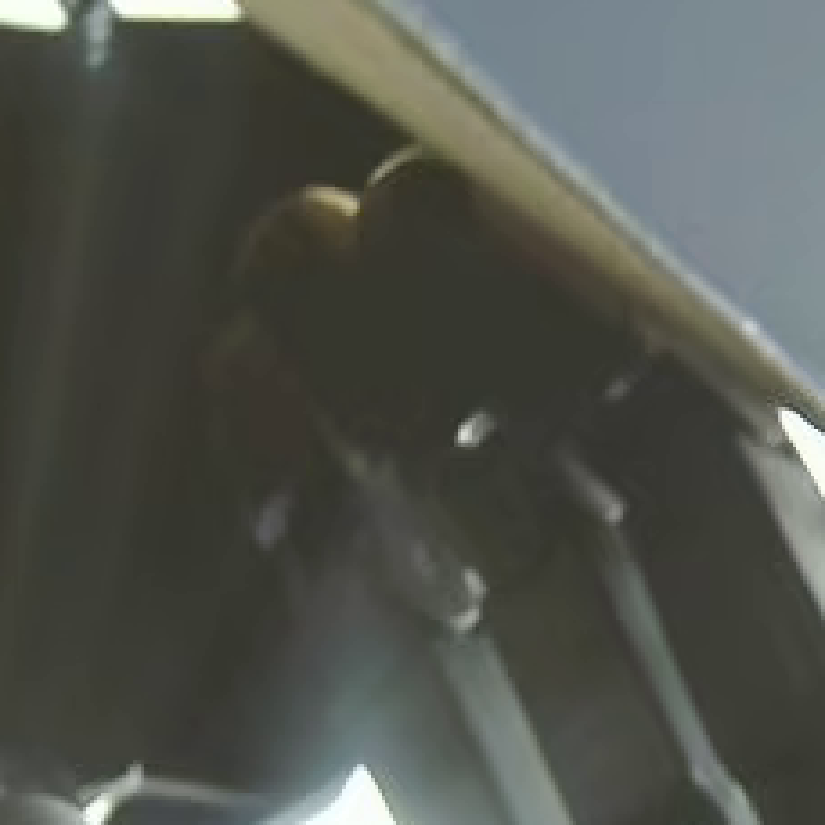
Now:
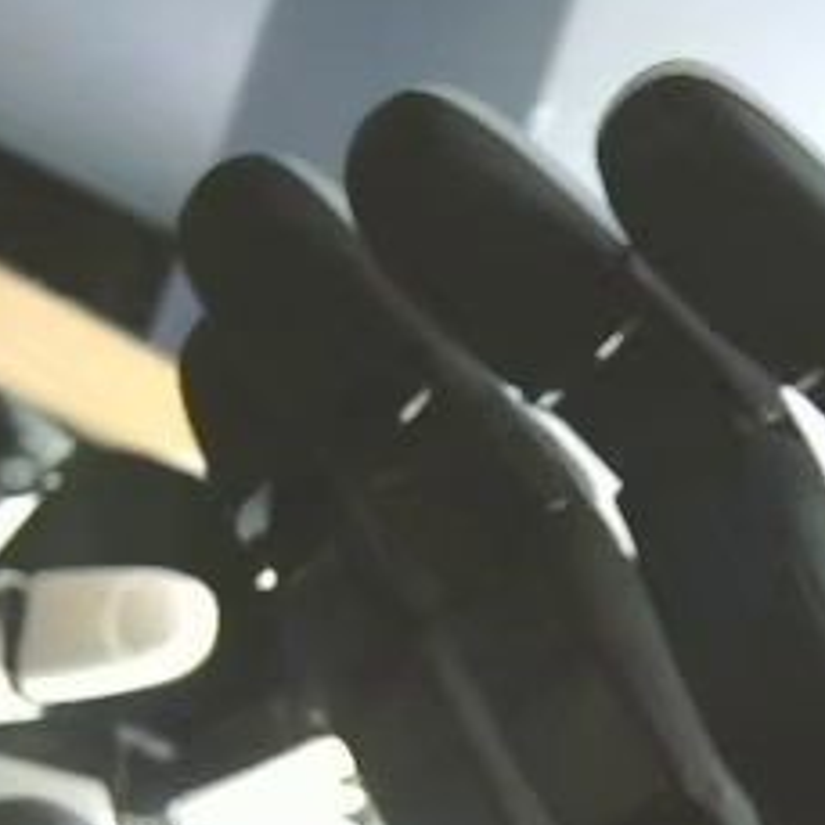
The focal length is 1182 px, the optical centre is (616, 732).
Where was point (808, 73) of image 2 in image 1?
out of view
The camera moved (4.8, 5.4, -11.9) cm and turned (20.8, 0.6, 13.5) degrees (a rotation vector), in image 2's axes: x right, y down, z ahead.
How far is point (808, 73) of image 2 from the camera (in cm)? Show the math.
Same point in image 1: out of view, so can't triangulate
Estimated depth ≈ 23.0 cm
